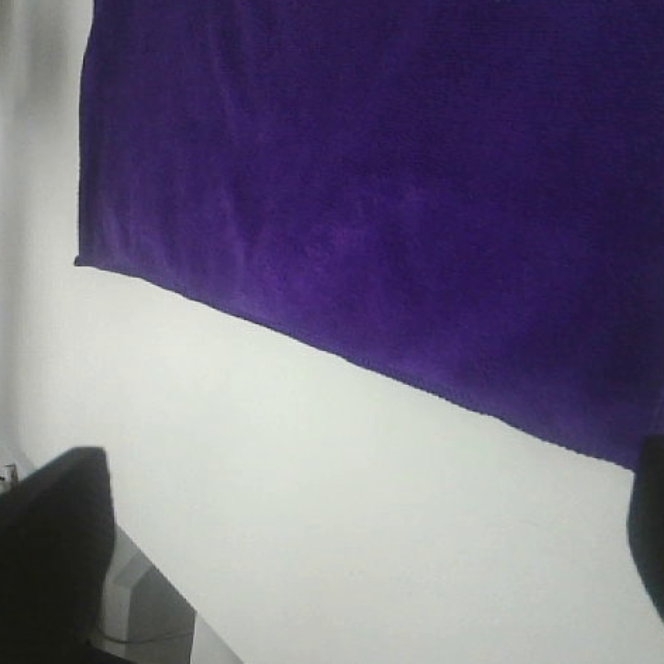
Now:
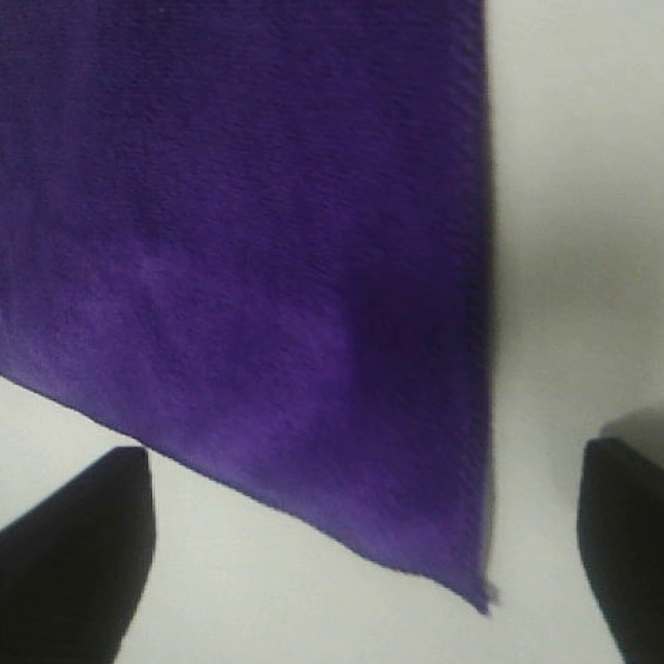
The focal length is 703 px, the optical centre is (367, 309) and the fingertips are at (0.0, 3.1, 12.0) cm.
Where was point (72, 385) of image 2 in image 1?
[291, 309]
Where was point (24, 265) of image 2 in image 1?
[288, 200]
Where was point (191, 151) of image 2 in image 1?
[484, 104]
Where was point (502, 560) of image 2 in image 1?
out of view
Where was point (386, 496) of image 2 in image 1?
[594, 378]
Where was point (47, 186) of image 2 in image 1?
[332, 138]
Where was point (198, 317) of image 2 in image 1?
[442, 240]
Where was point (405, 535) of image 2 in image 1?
[601, 413]
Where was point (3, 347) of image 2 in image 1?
[231, 279]
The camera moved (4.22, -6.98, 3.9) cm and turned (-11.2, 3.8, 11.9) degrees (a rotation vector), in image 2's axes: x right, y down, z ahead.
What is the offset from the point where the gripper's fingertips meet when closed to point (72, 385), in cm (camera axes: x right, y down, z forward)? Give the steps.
Match in image 1: (291, 309)
Lens distortion: small
Without the rotation = (291, 309) rotated by (11.2, -3.8, -11.9) degrees = (229, 191)
Parallax in y = 191 - 385 = -194 px
Pixels from centre = 191 - 309 = -118 px
Depth = (focal length · move down - pixels from centre · move ahead) / parallax = (703 · (-6.98) - (-118) · 3.9) / (-194) = (-4906.94 - (-460.2)) / (-194) = -4446.74 / (-194) = 22.9 cm
Right of the camera = (x - centre x) · depth / focal length = (72 - 367) · 22.9 / 703 = -9.6 cm
Down from the camera = (y - centre y) · depth / focal length = (385 - 309) · 22.9 / 703 = 2.5 cm
Offset = (right, down, depth) - fingertips = (-9.6, 2.5, 22.9) - (0.0, 3.1, 12.0) = (-9.6, -0.6, 10.9) cm
Between the fingers? no
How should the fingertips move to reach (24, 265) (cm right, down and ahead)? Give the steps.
Match in image 1: (288, 200)
Lens distortion: small
Without the rotation = (288, 200) rotated by (11.2, -3.8, -11.9) degrees = (198, 77)
Parallax in y = 77 - 265 = -188 px
Pixels from centre = 77 - 309 = -232 px
Depth = (focal length · move down - pixels from centre · move ahead) / parallax = (703 · (-6.98) - (-232) · 3.9) / (-188) = (-4906.94 - (-904.8)) / (-188) = -4002.14 / (-188) = 21.3 cm
Right of the camera = (x - centre x) · depth / focal length = (24 - 367) · 21.3 / 703 = -10.4 cm
Down from the camera = (y - centre y) · depth / focal length = (265 - 309) · 21.3 / 703 = -1.3 cm
Offset = (right, down, depth) - fingertips = (-10.4, -1.3, 21.3) - (0.0, 3.1, 12.0) = (-10.4, -4.4, 9.3) cm
Between the fingers? no
